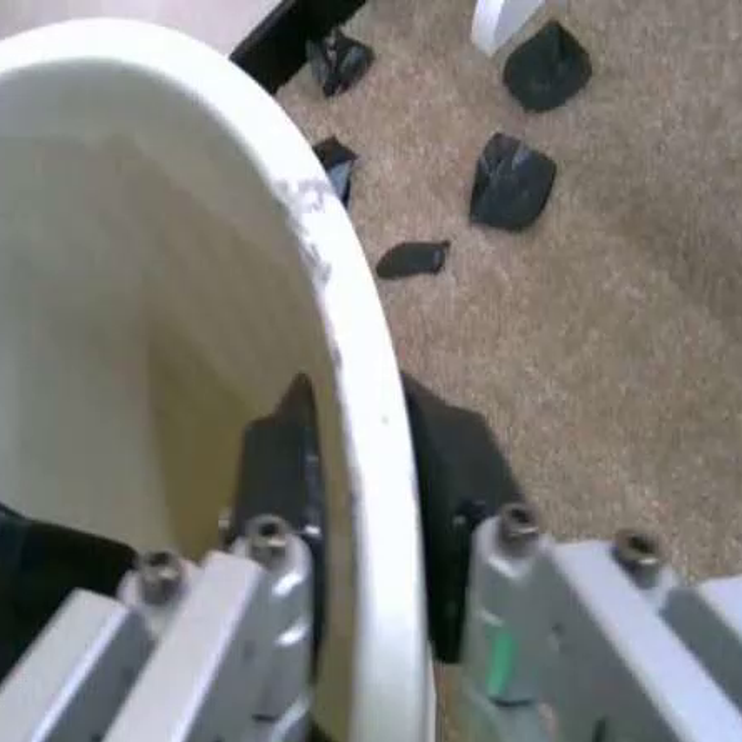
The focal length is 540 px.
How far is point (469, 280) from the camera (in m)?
0.384
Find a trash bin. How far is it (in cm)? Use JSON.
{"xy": [85, 254], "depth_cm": 17.4}
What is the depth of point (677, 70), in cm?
37.8
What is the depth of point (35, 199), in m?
0.165
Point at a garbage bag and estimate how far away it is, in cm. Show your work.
Location: (516, 174)
Opposite edges: (475, 174), (548, 198)
Size in pixels = √((548 - 475)² + (198 - 174)²) = 77 px
Actual size ≈ 5.4 cm
Distance from the camera = focal length × actual size / size in pixels = 540 × 5.4 / 77 = 37.9 cm
